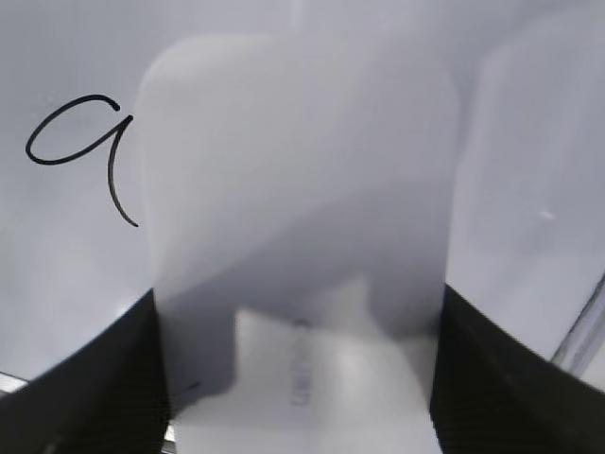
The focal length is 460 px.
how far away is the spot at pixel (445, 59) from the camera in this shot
Somewhere near 20.5 cm.

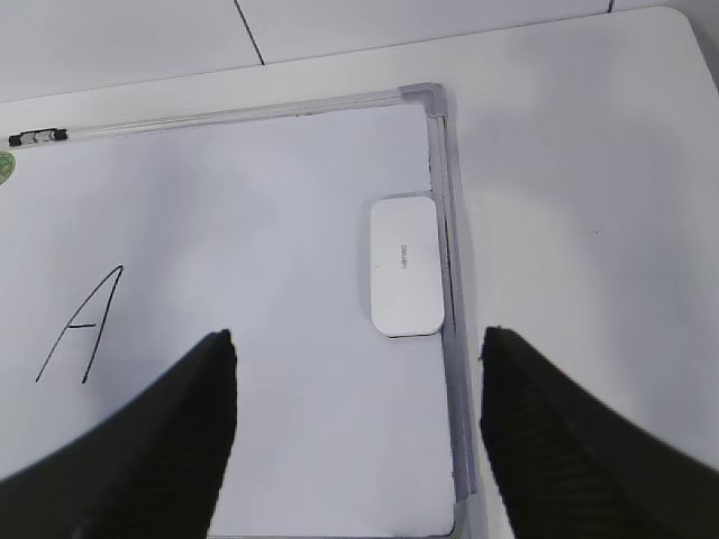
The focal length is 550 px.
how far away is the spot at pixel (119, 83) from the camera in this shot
Somewhere near 70.7 cm.

